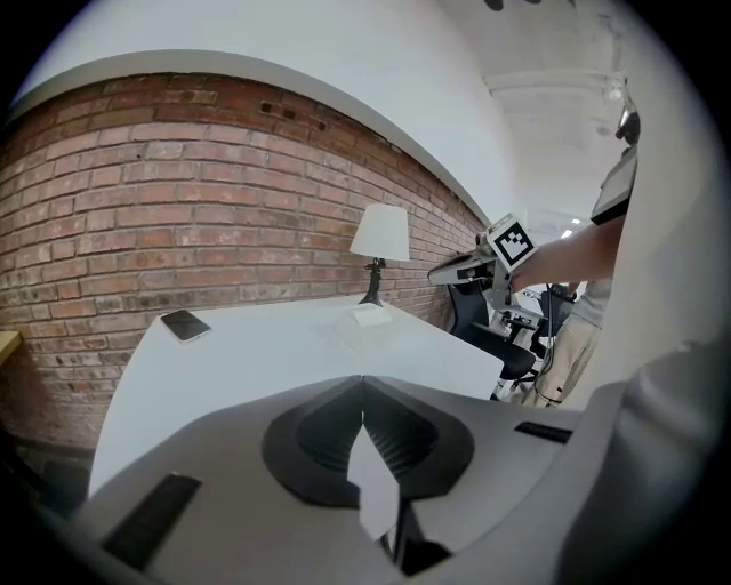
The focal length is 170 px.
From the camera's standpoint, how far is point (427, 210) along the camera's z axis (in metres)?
0.926

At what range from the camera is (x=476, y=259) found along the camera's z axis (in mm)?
255

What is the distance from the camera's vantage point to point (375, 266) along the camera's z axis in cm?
60.8

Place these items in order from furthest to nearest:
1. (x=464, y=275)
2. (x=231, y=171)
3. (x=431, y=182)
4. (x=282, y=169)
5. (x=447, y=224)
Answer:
(x=447, y=224) → (x=431, y=182) → (x=282, y=169) → (x=231, y=171) → (x=464, y=275)

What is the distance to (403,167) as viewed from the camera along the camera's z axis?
715 mm

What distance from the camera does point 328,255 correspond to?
0.627m

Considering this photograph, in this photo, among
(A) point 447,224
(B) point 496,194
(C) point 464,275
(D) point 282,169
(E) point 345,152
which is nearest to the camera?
(C) point 464,275

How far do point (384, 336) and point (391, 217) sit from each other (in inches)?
14.60

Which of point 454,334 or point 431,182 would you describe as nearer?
point 431,182

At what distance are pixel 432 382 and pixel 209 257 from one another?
63.9 centimetres

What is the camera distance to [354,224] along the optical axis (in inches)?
25.89

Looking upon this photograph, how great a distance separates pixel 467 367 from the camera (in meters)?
0.367

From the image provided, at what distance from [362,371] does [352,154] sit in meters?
0.712

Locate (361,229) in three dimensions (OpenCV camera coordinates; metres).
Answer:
(-0.010, -0.211, 0.551)

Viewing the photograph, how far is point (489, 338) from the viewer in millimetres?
1137

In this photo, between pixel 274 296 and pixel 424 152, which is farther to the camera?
pixel 424 152

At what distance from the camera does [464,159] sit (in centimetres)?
80.6

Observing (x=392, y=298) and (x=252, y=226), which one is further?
(x=392, y=298)

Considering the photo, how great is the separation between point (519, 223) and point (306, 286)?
610mm

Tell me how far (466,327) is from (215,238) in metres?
1.456

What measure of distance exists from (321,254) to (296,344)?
35.4cm

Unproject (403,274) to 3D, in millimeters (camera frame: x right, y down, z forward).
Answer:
(222, -101, 957)

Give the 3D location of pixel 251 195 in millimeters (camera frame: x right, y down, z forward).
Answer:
(-323, -278, 405)
